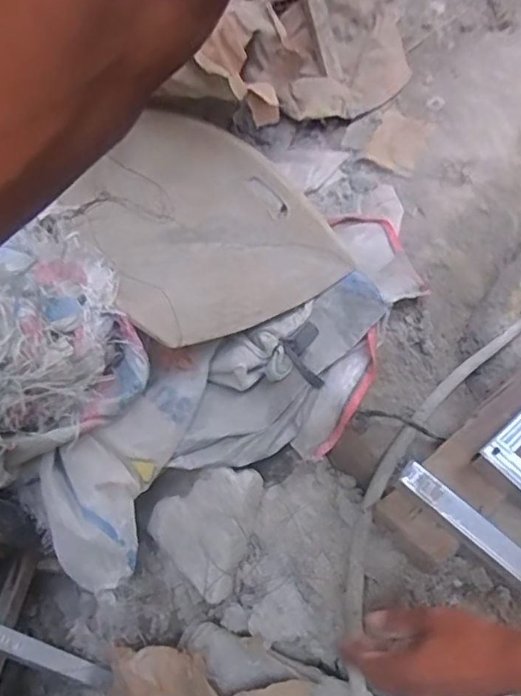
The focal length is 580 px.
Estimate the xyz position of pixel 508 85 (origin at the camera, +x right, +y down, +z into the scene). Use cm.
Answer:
(45.5, -45.8, 118.6)

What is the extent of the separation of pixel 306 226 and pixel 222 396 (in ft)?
1.138

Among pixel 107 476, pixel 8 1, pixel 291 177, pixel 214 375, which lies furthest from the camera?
pixel 291 177

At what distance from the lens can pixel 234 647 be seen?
0.701 meters

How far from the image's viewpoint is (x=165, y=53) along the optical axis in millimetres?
265

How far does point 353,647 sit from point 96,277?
473 millimetres

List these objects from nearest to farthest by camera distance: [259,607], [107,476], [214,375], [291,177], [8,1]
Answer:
[8,1], [107,476], [259,607], [214,375], [291,177]

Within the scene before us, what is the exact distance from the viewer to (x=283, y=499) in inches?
30.99

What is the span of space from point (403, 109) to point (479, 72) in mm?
169

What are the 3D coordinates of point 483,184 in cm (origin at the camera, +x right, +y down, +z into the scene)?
(37.4, -25.7, 105.1)

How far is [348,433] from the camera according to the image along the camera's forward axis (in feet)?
2.575

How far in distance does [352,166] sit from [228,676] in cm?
85.8

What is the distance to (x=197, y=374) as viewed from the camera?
0.746 m

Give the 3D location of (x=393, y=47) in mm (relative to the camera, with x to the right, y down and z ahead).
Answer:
(251, -537, 1234)

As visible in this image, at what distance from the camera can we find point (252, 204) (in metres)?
1.010

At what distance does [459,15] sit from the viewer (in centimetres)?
133.6

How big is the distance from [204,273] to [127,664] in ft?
1.820

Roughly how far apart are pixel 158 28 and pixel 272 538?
25.05 inches

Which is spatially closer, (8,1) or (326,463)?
(8,1)

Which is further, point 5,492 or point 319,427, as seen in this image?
point 319,427

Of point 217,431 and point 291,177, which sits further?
point 291,177

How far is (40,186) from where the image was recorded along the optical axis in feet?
0.946

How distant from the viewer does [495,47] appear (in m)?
1.262
